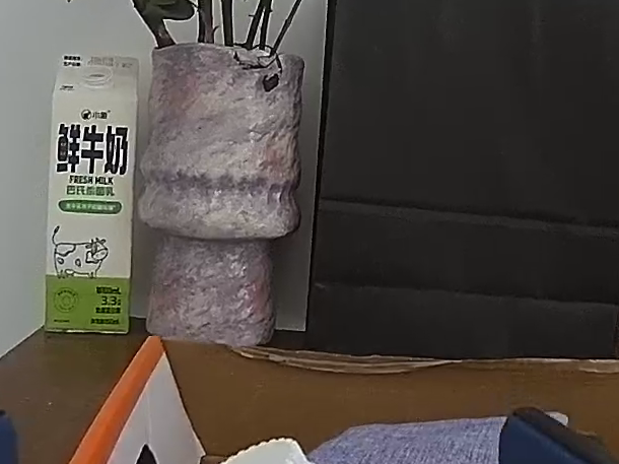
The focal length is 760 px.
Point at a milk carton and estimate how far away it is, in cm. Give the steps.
Location: (93, 100)
Edge pixels: (85, 331), (95, 56)
Size in pixels = √((95 - 85)² + (331 - 56)²) = 275 px
Real size ≈ 23.2 cm
Depth = focal length · real size / size in pixels = 760 · 23.2 / 275 = 64.1 cm
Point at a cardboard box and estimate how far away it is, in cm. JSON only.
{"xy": [139, 425], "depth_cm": 29.5}
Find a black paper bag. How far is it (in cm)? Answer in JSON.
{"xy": [477, 95], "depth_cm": 57.0}
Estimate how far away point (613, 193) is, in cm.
55.5
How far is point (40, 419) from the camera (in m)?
0.437
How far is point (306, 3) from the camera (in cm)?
65.8
